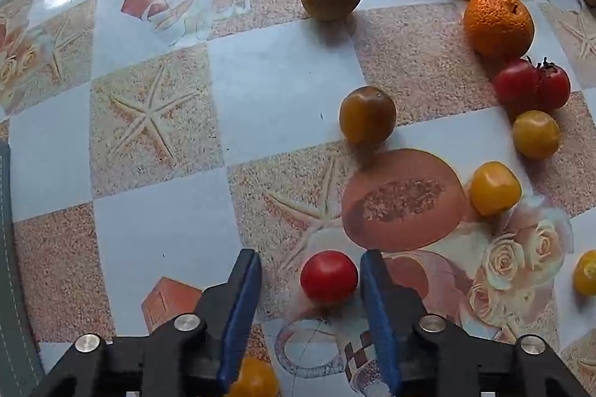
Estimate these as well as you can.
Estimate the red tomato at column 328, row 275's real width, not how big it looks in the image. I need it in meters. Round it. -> 0.02 m
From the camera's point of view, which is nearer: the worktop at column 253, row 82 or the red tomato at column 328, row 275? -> The red tomato
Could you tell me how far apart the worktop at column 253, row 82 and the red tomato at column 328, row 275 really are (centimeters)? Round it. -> 9 cm
